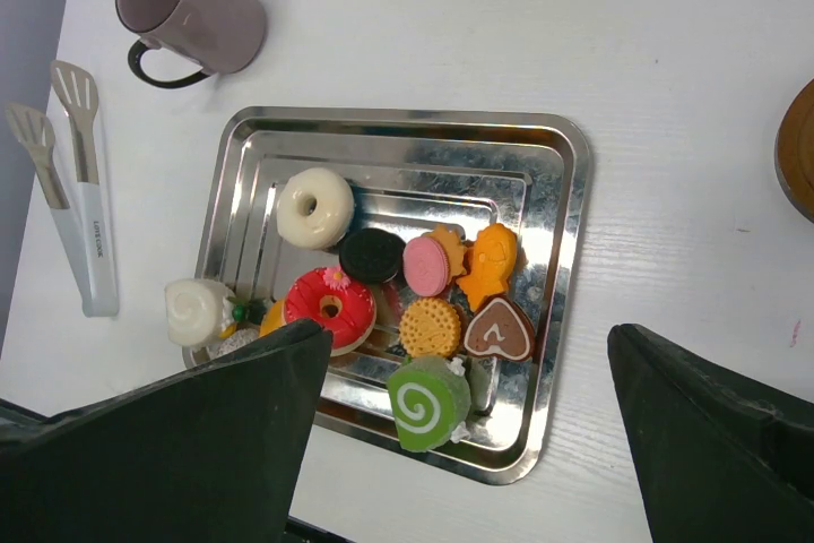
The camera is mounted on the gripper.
With a dark bar growing down from the image's top, would the green swirl roll stay uncovered longer than the white round sweet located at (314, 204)?
yes
Suppose the gripper picks items starting from the bottom of the frame and working up. Which of the red donut or the green swirl roll does it pick first?
the green swirl roll
If the pink mug and the green swirl roll swapped places, would the pink mug end up farther left in the picture?
no
Would the pink mug have to move leftward in the image to sit directly above or below the green swirl roll?
no
If you index the photo as a matrix with rows counted from the top, does the pink mug sit in a later row than the red donut?
no
